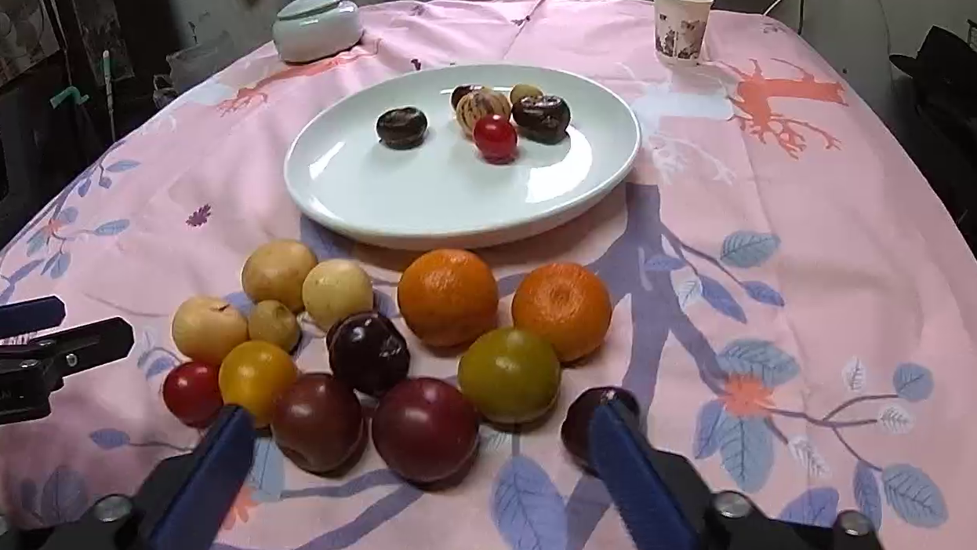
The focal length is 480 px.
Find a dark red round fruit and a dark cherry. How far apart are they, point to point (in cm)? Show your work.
Dark red round fruit: pixel (424, 429), depth ~ 16.7 cm
Dark cherry: pixel (402, 128), depth ~ 36.4 cm
Difference in the image plane ~ 17.2 cm
Depth difference = 36.4 - 16.7 = 19.7 cm
Distance = sqrt(difference in the image plane**2 + depth difference**2) = sqrt(17.2**2 + 19.7**2) = 26.2 cm
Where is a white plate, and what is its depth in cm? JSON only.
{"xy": [429, 195], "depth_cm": 32.1}
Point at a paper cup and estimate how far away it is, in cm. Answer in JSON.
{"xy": [681, 11], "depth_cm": 40.3}
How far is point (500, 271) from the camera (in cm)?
26.1
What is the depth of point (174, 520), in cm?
6.8
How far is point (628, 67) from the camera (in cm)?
45.3
